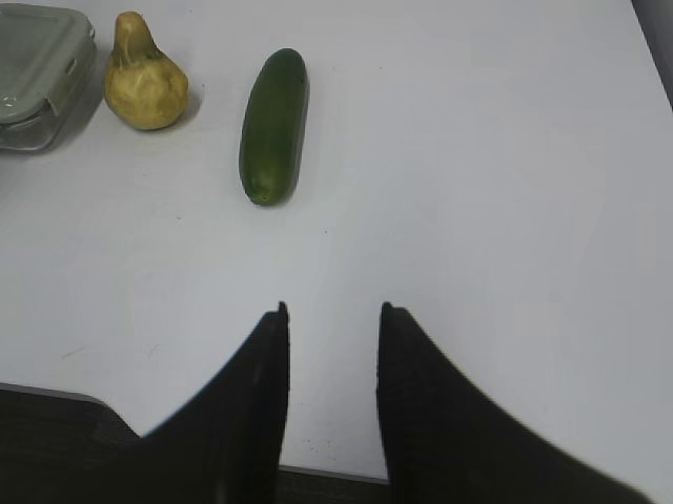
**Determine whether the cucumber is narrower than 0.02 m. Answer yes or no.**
No

